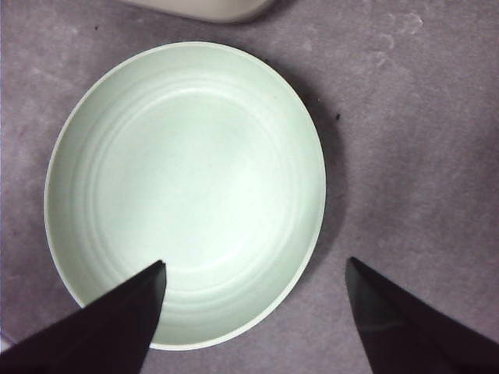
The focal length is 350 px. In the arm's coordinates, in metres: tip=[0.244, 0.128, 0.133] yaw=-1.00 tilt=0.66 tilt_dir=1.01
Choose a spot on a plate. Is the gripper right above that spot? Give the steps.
Plate: pixel (188, 156)
Where the gripper would land: (301, 267)
Error right in the picture ≈ -0.085 m
Error up in the picture ≈ 0.078 m
Picture right, in the arm's axes = (cos(yaw), sin(yaw)) = (cos(-1.00), sin(-1.00)) = (0.540, -0.841)
Picture up, in the arm's axes = (-sin(yaw), cos(yaw)) = (0.841, 0.540)
Move = error right × picture right + error up × picture up = -0.085 × (0.540, -0.841) + 0.078 × (0.841, 0.540) = (0.020, 0.114) m
Goal = tip + move = (0.244, 0.128) + (0.020, 0.114) = (0.264, 0.242) m
Length of the move = √(0.020² + 0.114²) = 0.116 m
Lined up (within 0.02 m)? 0.116 ≥ 0.02, so no
